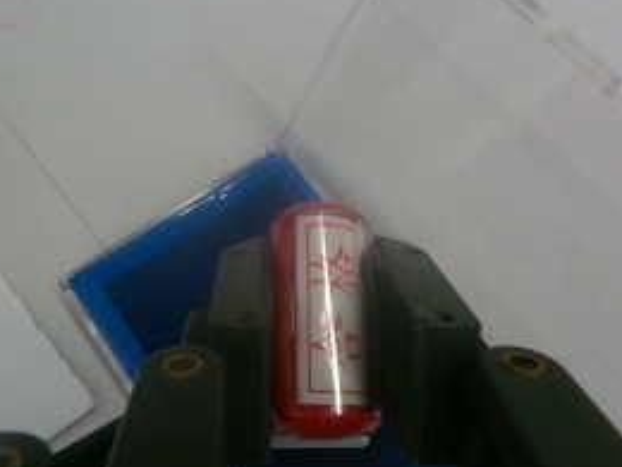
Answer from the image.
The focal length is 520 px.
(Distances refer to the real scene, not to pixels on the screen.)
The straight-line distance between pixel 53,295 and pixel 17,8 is 127 mm.
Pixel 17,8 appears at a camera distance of 209 mm.
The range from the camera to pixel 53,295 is 165 mm.
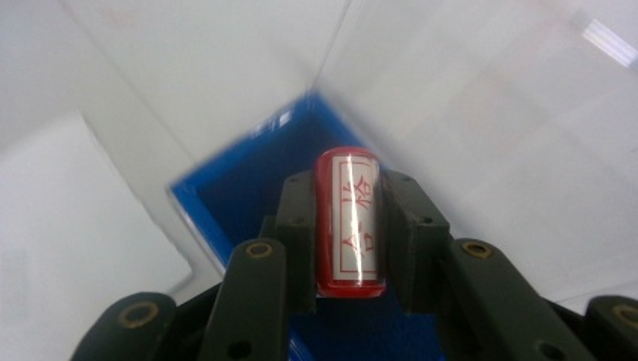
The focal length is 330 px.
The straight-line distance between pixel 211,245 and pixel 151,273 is 34 mm.
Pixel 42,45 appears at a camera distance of 186 mm.
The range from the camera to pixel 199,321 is 67 mm.
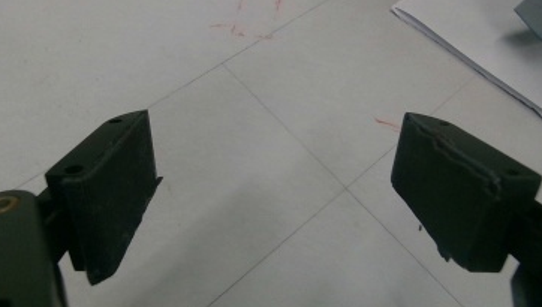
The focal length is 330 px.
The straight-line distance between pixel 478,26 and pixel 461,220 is 162 mm.
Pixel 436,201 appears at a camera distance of 87 mm.
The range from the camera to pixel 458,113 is 167 mm.
